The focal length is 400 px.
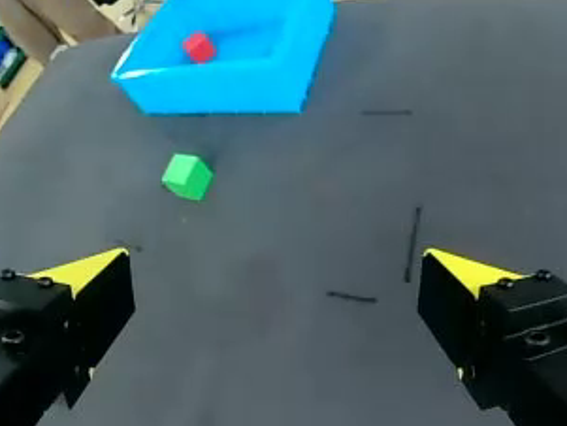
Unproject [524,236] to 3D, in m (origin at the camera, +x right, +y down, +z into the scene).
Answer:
(0.163, 0.025, 0.238)

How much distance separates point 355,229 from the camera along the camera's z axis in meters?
0.297

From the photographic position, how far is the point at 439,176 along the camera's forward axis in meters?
0.287

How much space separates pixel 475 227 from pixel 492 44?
191 millimetres

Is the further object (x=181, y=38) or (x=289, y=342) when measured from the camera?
(x=181, y=38)

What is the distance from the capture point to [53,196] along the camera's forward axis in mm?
469

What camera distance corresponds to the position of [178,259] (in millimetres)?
347

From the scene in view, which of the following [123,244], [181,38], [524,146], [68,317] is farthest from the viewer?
[181,38]

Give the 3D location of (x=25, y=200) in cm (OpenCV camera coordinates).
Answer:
(-37.3, 0.3, 49.6)

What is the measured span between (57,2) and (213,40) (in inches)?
51.11

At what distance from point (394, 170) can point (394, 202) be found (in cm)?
2.9

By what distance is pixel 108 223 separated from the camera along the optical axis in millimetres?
406

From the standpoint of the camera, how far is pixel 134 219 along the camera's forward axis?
393mm

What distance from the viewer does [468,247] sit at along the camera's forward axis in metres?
0.254

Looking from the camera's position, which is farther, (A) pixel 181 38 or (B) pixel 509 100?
(A) pixel 181 38

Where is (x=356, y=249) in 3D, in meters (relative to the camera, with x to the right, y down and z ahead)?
(0.053, 0.028, 0.288)

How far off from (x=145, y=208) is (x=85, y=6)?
150.0 centimetres

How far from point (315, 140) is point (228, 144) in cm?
9.3

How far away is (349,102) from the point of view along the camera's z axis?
0.356 metres

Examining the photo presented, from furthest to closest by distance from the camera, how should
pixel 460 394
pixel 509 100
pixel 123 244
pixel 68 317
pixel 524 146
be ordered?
pixel 123 244, pixel 509 100, pixel 524 146, pixel 460 394, pixel 68 317

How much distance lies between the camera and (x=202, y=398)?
0.275m

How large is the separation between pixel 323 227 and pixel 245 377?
129 mm

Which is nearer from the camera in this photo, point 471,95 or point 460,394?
point 460,394
